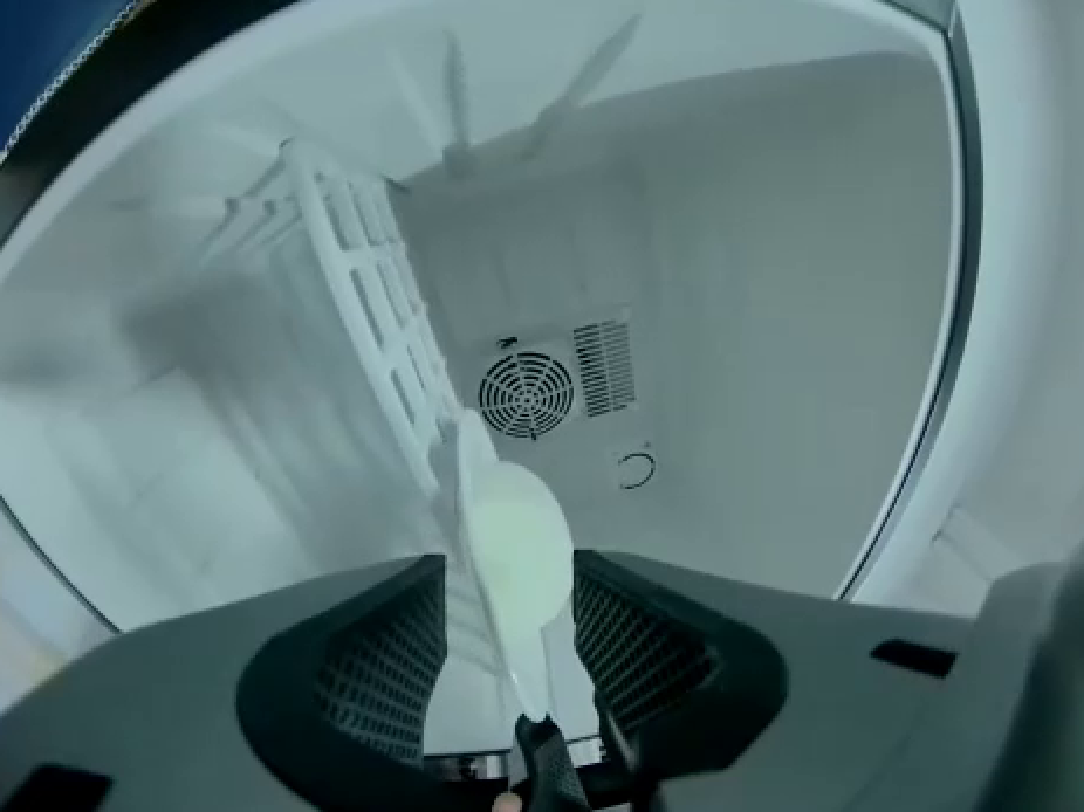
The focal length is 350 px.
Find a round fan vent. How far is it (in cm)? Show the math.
Position in the image: (525, 394)
Opposite edges: (478, 395), (572, 395)
Size in pixels = 572 - 478 = 94 px
Physical size ≈ 7.8 cm
Distance = focal length * physical size / size in pixels = 350 * 7.8 / 94 = 29.0 cm
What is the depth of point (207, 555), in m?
0.194
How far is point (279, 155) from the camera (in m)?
0.078
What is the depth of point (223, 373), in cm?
24.8
